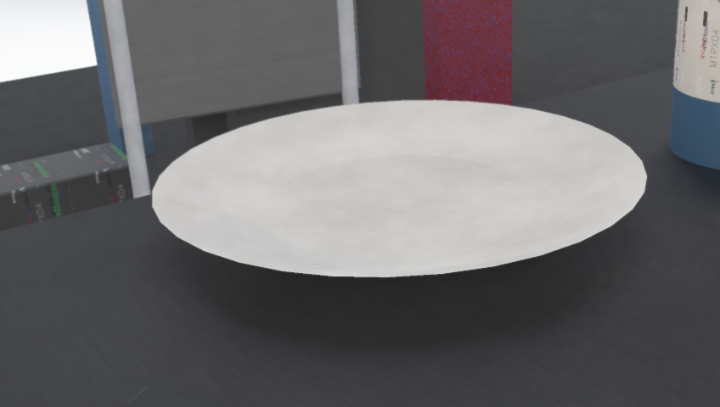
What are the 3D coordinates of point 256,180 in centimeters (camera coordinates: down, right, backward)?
(-1.4, -6.1, -56.7)

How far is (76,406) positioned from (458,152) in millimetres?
305

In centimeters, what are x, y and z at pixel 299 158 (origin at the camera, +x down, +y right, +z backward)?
(-2.8, -3.8, -59.8)

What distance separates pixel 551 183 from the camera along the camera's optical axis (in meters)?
0.537

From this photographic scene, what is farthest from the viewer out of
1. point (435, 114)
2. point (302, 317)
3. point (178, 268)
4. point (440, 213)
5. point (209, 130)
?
point (209, 130)

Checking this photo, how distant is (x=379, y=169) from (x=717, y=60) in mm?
202

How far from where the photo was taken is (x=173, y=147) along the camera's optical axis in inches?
131.27

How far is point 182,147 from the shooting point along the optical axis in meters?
3.328

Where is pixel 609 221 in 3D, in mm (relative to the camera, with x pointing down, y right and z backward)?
(8, 115, -446)

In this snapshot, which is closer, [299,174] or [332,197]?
[332,197]

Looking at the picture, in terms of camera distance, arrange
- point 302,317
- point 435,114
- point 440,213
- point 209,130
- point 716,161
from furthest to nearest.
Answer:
point 209,130 → point 435,114 → point 716,161 → point 440,213 → point 302,317

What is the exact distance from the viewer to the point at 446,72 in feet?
10.798

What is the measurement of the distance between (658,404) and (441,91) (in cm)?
299.6

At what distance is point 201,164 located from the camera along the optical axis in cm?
56.5

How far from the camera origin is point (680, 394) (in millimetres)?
355

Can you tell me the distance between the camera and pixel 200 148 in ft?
1.902

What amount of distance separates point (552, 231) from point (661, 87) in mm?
306

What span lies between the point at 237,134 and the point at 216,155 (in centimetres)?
3.1

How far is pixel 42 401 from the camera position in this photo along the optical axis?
1.230 ft

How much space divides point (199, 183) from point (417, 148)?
5.68 inches

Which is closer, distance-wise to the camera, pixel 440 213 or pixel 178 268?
pixel 178 268

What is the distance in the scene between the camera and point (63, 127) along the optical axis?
3636 mm
